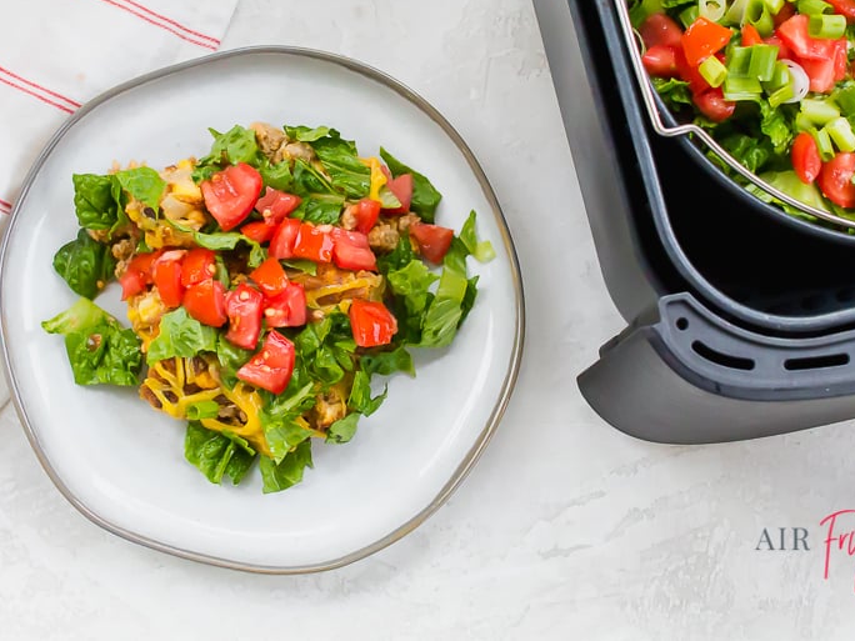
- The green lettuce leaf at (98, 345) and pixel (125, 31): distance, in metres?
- Roughly 0.140 m.
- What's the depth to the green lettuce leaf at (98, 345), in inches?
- 23.3 in from the camera.
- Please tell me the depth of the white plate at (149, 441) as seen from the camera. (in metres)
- 0.604 m, roughly.
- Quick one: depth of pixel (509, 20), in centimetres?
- 63.6 cm, roughly.
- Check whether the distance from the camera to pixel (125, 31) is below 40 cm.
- No.
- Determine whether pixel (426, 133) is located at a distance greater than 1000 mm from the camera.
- No.
